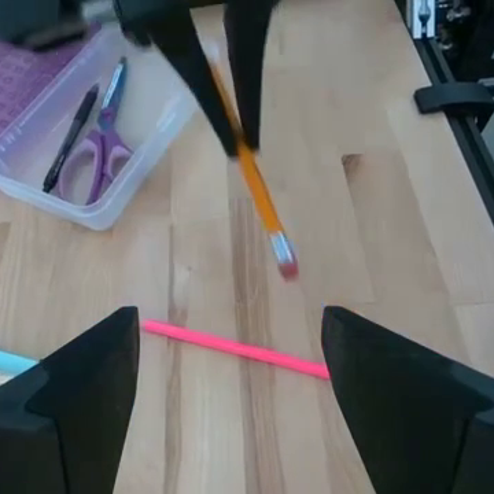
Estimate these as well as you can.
Which vertical adjustment, up or down in the camera picture, aims the jaws straight at the black pen?
up

What side-to-side motion aligns the claw with the black pen? Use centimetres. Leave out the unit. Positive means right.
-11.4

Measure how far the scissors is from the gripper's fingertips. Use centimetres. Leave out the unit.
31.5

